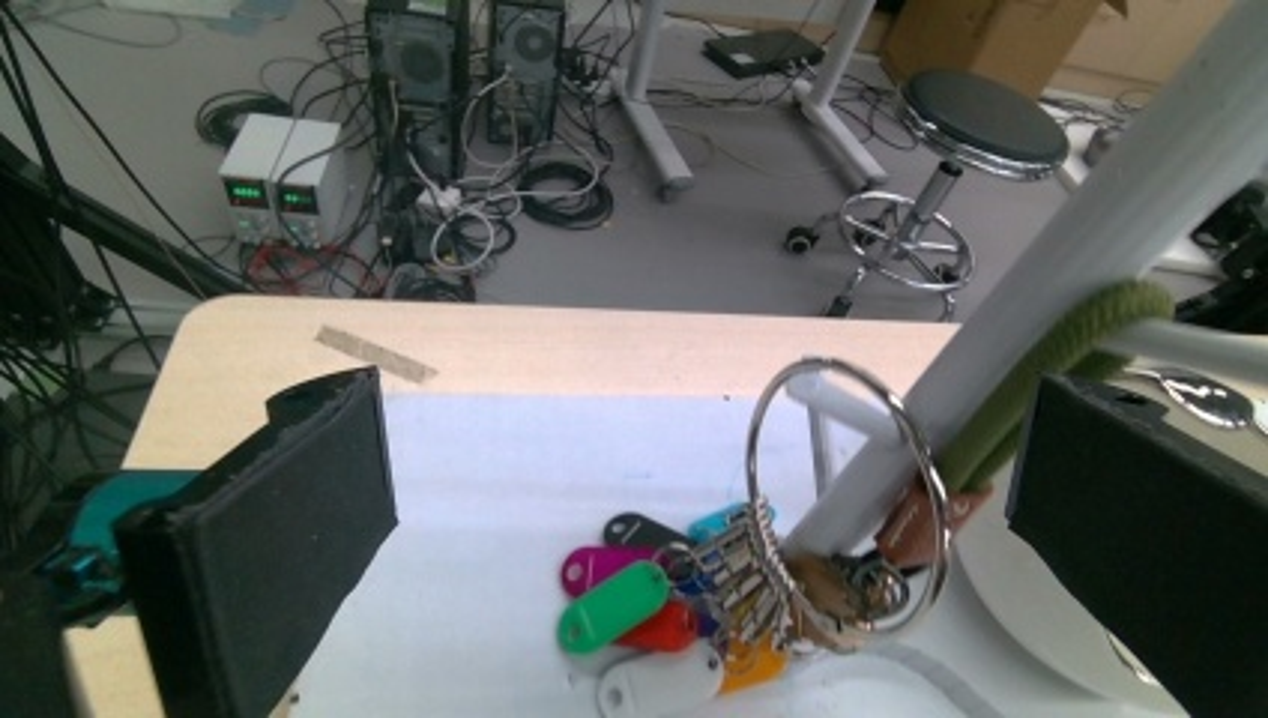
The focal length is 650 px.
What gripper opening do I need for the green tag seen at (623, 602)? About 1.9 cm
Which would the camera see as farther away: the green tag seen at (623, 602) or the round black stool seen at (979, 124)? The round black stool
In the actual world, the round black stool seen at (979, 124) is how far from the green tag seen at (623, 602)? About 117.9 cm
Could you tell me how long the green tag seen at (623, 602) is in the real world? About 4.8 cm
